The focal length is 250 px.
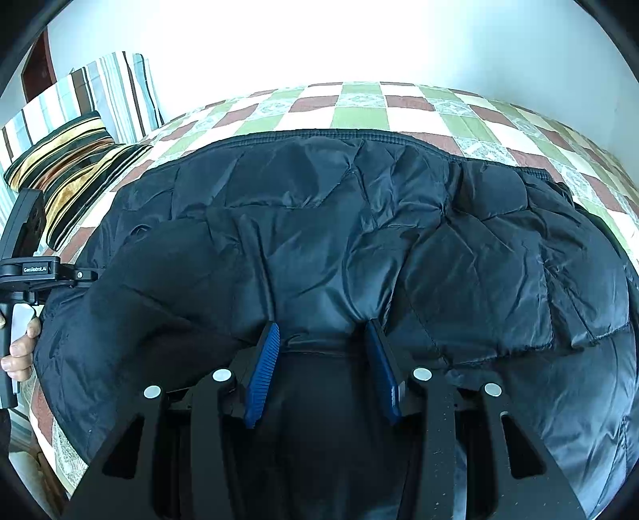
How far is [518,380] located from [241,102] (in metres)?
0.791

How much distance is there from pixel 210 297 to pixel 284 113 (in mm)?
444

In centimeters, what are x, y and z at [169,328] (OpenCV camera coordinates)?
(-8.3, 3.3, 11.1)

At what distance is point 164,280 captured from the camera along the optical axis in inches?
4.95

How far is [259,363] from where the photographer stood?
0.269 feet

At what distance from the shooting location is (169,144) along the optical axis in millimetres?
468

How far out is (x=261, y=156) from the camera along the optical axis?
17.4 centimetres

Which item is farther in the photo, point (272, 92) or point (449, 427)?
point (272, 92)

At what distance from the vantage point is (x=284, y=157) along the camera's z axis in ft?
0.548

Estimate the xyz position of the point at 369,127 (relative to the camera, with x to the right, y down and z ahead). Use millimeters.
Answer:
(73, -219, 335)

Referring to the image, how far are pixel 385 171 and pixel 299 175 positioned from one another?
59mm

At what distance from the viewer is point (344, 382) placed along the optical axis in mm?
103

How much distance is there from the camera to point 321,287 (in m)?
0.121

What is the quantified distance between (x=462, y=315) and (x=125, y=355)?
0.604 ft

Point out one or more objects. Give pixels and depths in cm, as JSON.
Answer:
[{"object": "dark padded jacket", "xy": [359, 239], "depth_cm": 13.7}, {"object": "patchwork bed", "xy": [359, 116], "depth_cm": 36.3}]

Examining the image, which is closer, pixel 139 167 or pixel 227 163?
pixel 227 163

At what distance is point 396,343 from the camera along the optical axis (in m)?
0.109

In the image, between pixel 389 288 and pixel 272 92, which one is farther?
pixel 272 92
